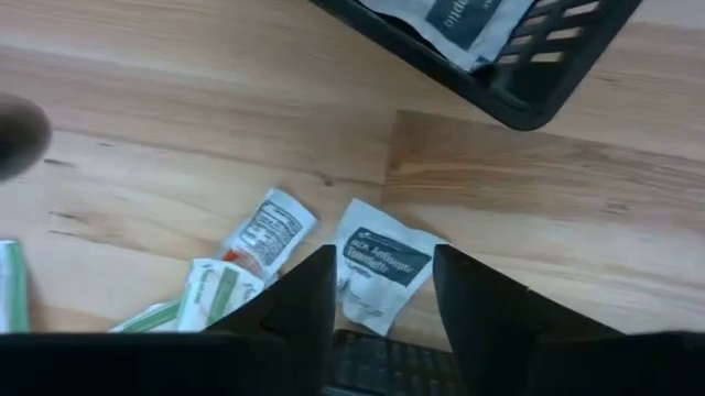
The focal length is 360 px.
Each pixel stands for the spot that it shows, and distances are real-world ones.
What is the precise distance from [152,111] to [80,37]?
0.134ft

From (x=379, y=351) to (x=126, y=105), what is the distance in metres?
0.157

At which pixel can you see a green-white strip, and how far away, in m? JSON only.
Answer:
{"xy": [209, 292], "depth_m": 0.168}

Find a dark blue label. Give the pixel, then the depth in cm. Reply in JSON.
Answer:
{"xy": [380, 255], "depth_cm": 16.0}

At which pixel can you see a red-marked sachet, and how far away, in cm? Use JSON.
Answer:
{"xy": [264, 231], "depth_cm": 16.3}

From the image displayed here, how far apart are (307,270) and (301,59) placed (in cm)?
9.5

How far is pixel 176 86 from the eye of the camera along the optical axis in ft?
0.502

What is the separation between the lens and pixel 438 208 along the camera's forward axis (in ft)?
0.504

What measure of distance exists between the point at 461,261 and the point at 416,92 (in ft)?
0.255

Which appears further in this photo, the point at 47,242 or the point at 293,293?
the point at 47,242

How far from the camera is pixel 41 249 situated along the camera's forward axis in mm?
183

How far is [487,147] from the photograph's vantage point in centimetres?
14.5

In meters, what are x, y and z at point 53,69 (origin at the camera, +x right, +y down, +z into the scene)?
(-0.133, -0.058, 0.156)

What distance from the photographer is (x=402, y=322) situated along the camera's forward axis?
0.169 m

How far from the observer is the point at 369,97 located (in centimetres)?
14.5

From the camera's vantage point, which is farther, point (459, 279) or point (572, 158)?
point (572, 158)

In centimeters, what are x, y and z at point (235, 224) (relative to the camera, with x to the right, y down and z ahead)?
(-5.6, 1.1, 16.7)

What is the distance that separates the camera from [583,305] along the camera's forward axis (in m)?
0.157

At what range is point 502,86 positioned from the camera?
11.1 cm

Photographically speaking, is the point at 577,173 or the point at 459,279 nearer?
the point at 459,279
